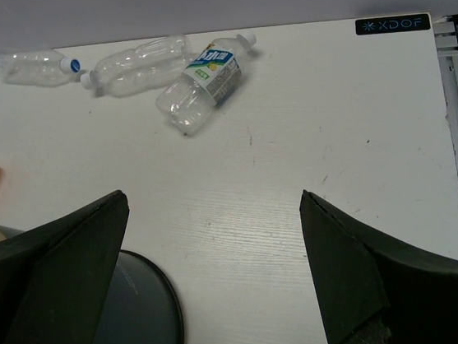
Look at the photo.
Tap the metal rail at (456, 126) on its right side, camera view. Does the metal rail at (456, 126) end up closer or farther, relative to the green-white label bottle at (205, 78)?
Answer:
closer
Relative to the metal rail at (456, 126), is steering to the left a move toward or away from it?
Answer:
away from
